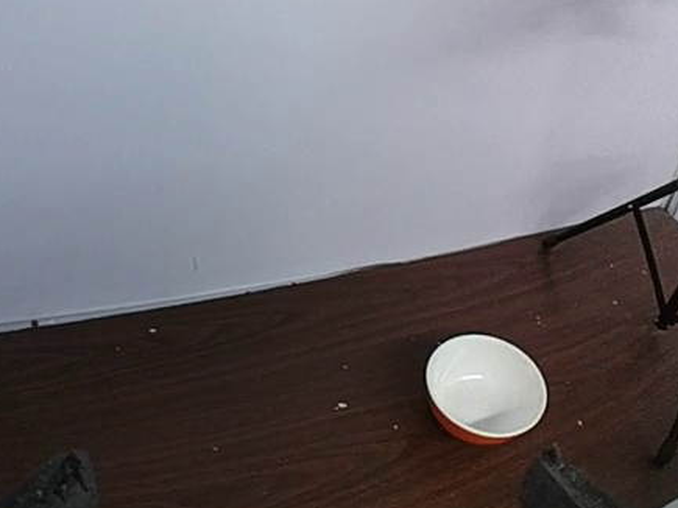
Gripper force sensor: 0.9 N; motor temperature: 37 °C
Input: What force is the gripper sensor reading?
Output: The gripper force sensor reads 0.9 N.
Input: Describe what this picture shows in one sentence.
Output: A bowl with a white inside and an orange outside sits on a dark brown wood-grain surface scattered with small crumbs, in front of a pale wall, with part of a black metal stand on the right.
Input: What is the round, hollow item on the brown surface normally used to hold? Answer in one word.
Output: Food
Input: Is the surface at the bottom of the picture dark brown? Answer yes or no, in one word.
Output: Yes
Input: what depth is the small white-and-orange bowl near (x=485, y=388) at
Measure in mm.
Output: Roughly 495 millimetres.
